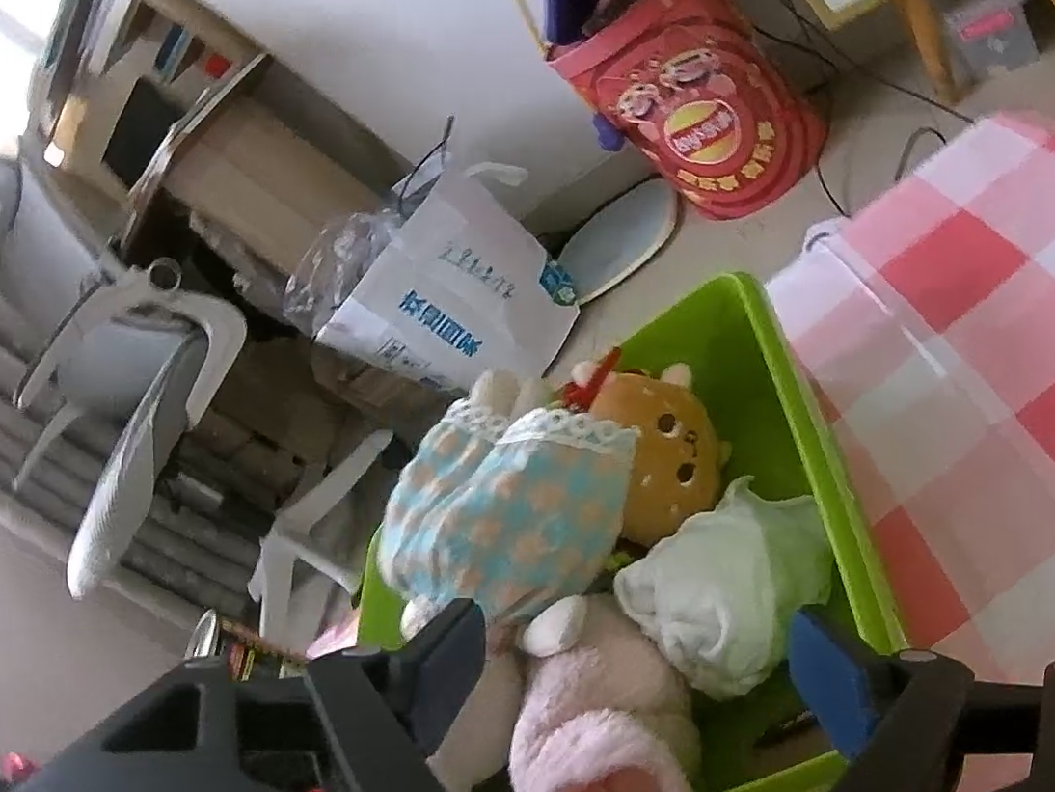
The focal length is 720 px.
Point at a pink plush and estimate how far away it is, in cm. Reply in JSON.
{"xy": [605, 740], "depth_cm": 16.9}
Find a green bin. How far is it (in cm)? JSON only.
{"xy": [722, 331], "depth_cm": 30.1}
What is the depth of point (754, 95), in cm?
85.0
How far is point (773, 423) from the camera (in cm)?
30.6
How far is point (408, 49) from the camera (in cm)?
103.1
